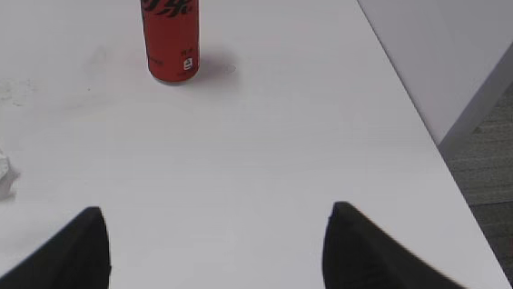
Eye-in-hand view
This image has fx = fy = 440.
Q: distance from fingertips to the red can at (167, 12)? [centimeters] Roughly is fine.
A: My estimate: 33 centimeters.
